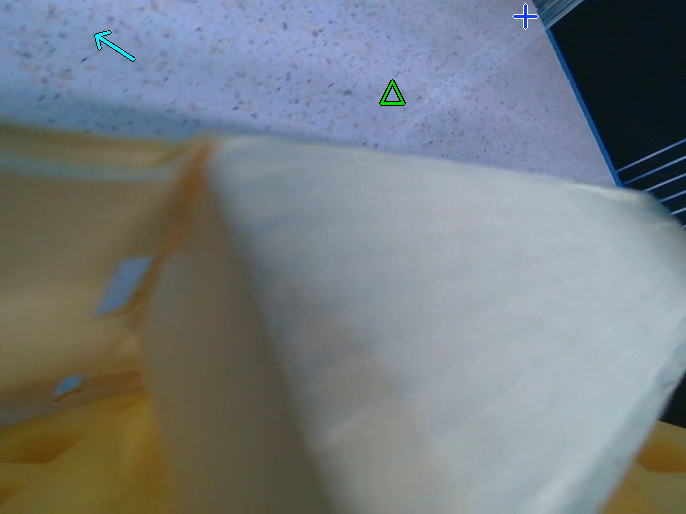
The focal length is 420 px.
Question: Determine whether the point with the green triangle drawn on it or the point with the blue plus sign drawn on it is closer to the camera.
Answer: the point with the green triangle drawn on it

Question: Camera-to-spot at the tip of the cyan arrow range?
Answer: approximately 15.3 cm

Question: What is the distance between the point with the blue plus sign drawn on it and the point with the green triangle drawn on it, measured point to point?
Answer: approximately 36.3 cm

